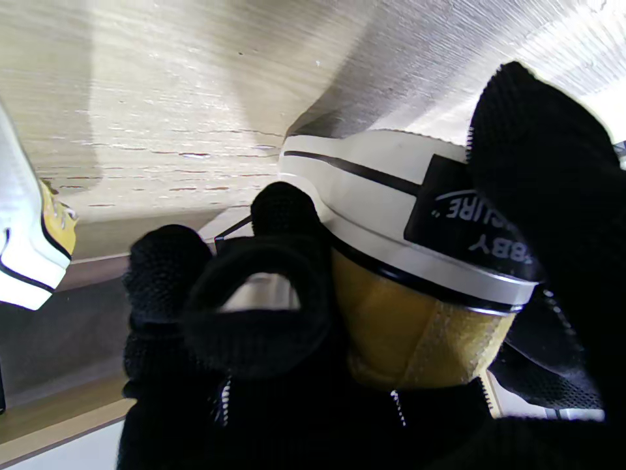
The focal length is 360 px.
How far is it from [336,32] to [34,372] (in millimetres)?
520

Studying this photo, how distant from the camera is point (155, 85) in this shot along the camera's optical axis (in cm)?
15.2

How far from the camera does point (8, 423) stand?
0.332 m

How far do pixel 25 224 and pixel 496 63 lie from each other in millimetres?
242

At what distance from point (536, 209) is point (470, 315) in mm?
47

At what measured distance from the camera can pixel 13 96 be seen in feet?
0.455

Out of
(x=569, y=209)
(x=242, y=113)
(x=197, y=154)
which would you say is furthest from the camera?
(x=197, y=154)

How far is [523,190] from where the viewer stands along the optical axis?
0.068 metres

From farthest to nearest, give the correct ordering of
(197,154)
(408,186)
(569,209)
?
(197,154)
(408,186)
(569,209)

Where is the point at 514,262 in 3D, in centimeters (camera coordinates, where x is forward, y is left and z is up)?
(9.8, -5.8, -0.8)

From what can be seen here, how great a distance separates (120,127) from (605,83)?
0.375 metres

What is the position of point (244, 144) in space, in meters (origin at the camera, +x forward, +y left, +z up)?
(0.234, 0.044, 0.059)

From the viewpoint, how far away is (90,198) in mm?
262

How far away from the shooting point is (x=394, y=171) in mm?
109

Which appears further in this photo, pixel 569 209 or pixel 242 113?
pixel 242 113

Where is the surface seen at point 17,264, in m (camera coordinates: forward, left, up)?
(0.157, 0.123, -0.012)

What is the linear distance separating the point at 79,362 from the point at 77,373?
0.013 m

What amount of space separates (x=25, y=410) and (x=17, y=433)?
11.7cm

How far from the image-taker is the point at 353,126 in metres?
0.248

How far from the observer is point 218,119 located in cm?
19.3

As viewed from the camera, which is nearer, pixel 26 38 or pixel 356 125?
pixel 26 38

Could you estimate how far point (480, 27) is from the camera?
0.541 feet

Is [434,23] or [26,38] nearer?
[26,38]
